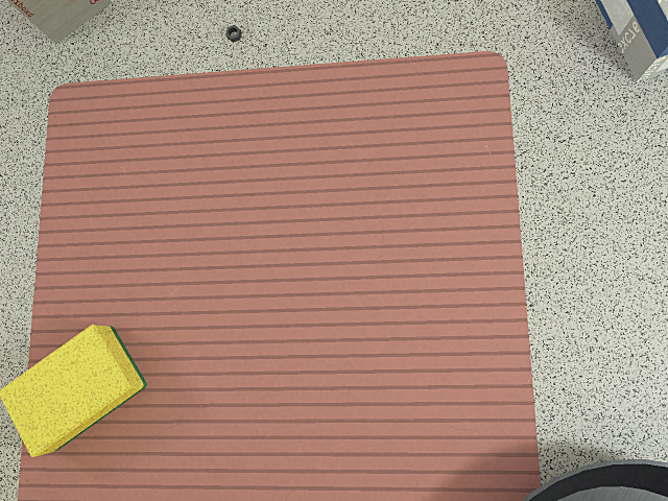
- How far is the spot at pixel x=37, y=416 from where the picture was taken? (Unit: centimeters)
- 45.4cm
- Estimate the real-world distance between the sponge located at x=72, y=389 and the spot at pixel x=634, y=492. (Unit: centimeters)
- 44.4cm
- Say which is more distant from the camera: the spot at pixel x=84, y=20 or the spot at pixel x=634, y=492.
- the spot at pixel x=84, y=20
